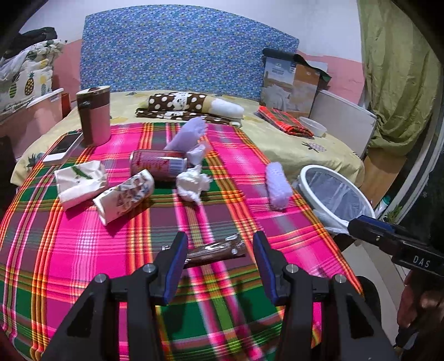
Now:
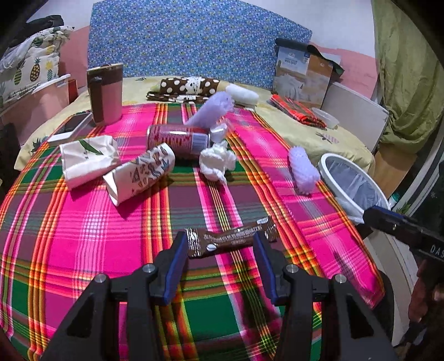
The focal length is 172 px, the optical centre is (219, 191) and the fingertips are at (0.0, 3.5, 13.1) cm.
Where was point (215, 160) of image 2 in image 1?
[189, 183]
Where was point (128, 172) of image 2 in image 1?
[112, 198]
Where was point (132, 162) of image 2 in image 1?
[115, 190]
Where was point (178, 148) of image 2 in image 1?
[157, 173]
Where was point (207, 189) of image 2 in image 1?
[184, 209]
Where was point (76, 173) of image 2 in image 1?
[69, 197]
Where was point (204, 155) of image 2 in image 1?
[179, 179]
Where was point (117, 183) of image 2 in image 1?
[104, 207]
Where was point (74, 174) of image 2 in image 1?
[68, 197]
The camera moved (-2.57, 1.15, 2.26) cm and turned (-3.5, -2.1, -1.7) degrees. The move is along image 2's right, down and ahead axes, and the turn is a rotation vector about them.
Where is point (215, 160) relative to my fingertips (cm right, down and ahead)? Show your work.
Same point in image 1: (189, 183)
Lens distortion: small
Without the rotation = (189, 183) rotated by (3.5, 2.1, 1.7) degrees = (196, 172)
Shift in x = 196 - 215 = -19 px
Pixels from centre = 196 - 219 = -23 px
Depth = (focal length × move right - pixels from centre × move ahead) / shift = (172 × (-2.57) - (-23) × 2.26) / (-19) = (-442.04 - (-51.98)) / (-19) = -390.06 / (-19) = 20.5 cm
Right of the camera = (x - centre x) × depth / focal length = (215 - 219) × 20.5 / 172 = -0.5 cm
Down from the camera = (y - centre y) × depth / focal length = (160 - 191) × 20.5 / 172 = -3.7 cm
Offset = (right, down, depth) - fingertips = (-0.5, -3.7, 20.5) - (0.0, 3.5, 13.1) = (-0.5, -7.2, 7.4) cm
Between the fingers? no
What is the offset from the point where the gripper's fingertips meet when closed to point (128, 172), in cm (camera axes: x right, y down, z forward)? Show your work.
Same point in image 1: (112, 198)
Lens distortion: too large to triangulate
Depth ≈ 14.0 cm
Right of the camera ≈ -8.3 cm
Down from the camera ≈ -1.7 cm
Offset = (right, down, depth) - fingertips = (-8.3, -1.7, 14.0) - (0.0, 3.5, 13.1) = (-8.3, -5.2, 0.9) cm
Between the fingers? no
